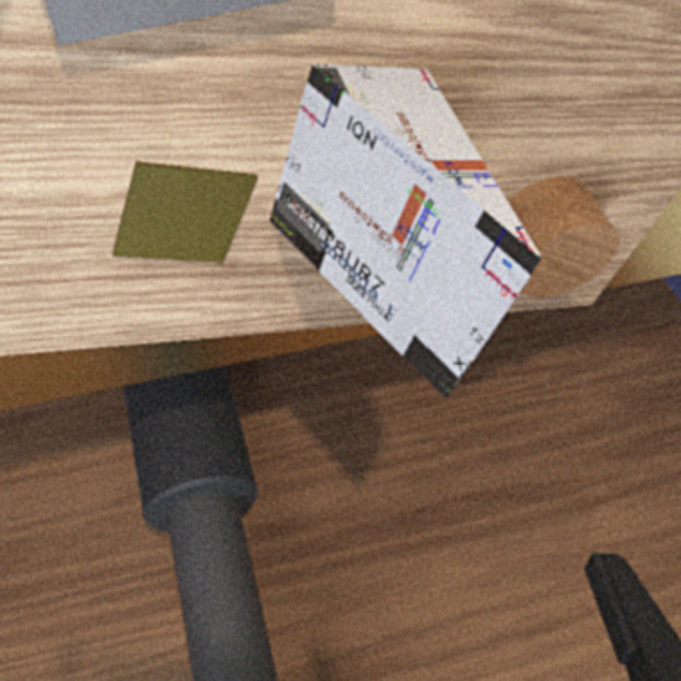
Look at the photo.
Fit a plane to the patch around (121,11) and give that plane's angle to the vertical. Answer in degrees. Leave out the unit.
90
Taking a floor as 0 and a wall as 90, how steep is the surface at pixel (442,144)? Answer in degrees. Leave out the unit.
90
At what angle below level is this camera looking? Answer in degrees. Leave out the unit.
33
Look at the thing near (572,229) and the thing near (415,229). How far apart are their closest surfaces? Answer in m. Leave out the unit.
0.078
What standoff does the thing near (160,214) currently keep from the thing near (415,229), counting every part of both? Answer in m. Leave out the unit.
0.012
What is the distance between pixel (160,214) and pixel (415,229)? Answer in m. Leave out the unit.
0.123
